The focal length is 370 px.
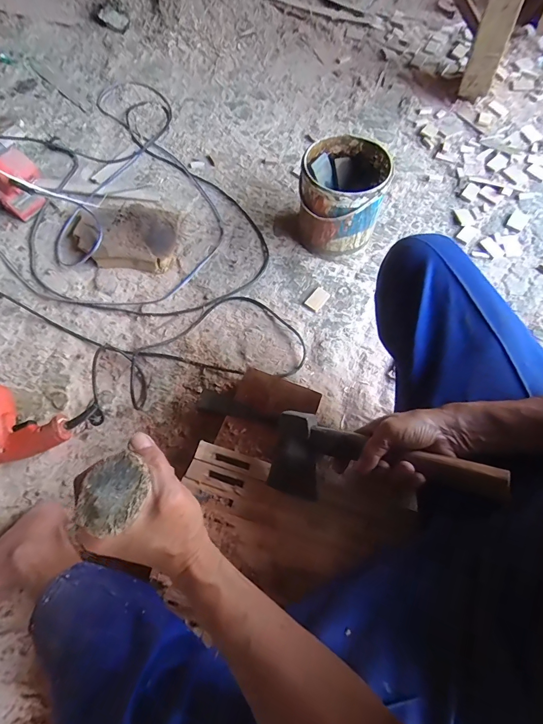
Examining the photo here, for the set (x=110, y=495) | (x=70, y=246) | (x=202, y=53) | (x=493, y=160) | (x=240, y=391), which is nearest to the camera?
(x=110, y=495)

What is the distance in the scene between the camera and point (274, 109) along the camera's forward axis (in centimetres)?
108.3

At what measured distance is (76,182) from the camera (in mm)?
960

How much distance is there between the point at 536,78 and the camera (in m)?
1.162

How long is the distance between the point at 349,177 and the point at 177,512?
79.7cm

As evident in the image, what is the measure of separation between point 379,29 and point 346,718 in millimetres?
1651

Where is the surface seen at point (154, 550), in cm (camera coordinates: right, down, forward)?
(-9.1, 14.7, 28.5)

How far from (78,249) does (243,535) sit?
736 mm

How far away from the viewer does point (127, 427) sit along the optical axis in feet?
2.352

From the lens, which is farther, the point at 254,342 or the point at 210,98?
the point at 210,98

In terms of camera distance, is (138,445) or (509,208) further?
(509,208)

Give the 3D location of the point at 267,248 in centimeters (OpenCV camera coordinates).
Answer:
(-0.9, -27.4, 88.4)

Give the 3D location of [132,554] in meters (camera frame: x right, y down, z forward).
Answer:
(-0.109, 0.150, 0.286)

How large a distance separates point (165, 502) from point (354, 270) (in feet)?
2.362

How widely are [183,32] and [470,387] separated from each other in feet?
4.465

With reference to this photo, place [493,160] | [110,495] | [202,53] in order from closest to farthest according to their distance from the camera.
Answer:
[110,495], [493,160], [202,53]

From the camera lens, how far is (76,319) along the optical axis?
80.1cm

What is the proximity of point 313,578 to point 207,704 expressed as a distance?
177 millimetres

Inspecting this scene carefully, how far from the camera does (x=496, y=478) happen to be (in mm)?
373

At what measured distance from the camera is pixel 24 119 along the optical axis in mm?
1044

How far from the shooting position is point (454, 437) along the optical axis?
416mm

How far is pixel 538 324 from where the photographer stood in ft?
2.643

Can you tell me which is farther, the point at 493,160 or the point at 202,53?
the point at 202,53
